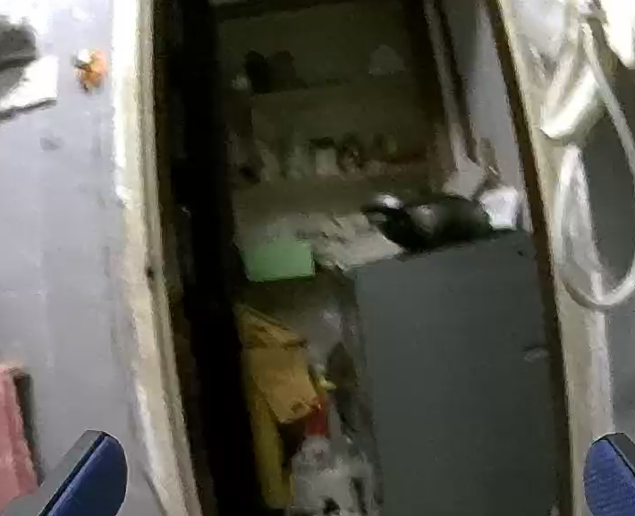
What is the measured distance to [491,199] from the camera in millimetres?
1494

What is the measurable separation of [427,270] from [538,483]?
577 mm

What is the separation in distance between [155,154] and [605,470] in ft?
3.059

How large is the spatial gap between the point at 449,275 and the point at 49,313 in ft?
2.720

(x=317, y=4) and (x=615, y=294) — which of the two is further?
(x=317, y=4)

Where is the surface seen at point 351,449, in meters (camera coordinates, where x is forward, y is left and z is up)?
(1.713, -0.108, -0.622)

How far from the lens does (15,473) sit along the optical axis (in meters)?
0.711

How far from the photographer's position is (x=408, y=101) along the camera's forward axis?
7.104 feet

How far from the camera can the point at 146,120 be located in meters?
0.917

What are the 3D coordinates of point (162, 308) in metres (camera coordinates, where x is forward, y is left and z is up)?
(0.892, 0.260, -0.084)

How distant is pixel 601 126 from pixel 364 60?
1562mm

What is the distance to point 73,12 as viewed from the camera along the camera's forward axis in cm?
90.1

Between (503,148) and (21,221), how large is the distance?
133.6cm

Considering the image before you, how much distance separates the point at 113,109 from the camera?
88.5 cm

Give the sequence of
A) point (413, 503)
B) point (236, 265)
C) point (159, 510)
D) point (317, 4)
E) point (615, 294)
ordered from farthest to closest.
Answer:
1. point (317, 4)
2. point (236, 265)
3. point (413, 503)
4. point (159, 510)
5. point (615, 294)

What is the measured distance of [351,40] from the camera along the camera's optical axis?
2.208 metres

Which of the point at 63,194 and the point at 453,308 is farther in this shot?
the point at 453,308

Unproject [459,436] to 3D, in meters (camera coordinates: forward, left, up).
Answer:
(1.167, -0.318, -0.403)

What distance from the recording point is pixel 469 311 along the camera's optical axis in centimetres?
119.8

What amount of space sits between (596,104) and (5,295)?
1.012 meters

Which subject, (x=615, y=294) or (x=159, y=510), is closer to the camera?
(x=615, y=294)

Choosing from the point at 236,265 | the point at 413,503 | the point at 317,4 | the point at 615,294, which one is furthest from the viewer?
the point at 317,4

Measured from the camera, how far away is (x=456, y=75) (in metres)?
1.968
